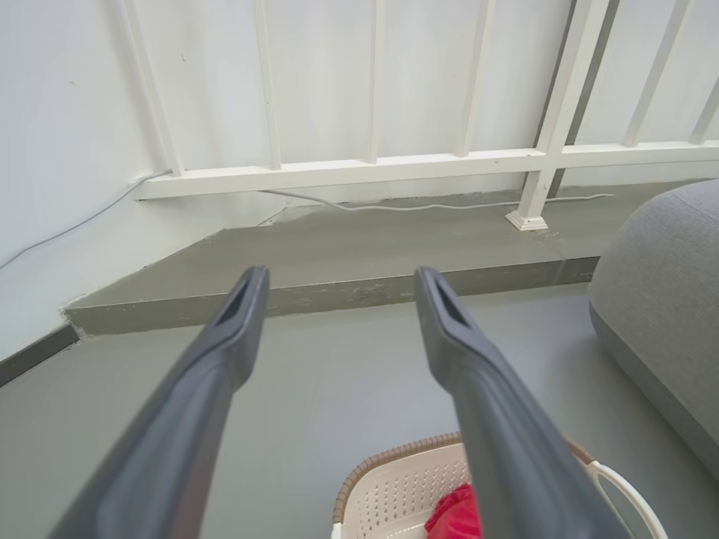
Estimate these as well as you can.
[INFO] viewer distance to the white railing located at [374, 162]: 72.7 cm
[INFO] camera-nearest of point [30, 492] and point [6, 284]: Point [30, 492]
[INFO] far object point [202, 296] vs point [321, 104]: Point [321, 104]
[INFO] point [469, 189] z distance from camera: 102.8 cm
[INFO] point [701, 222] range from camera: 47.4 cm
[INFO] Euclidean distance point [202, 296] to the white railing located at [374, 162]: 42.7 cm
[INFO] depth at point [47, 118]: 49.7 cm
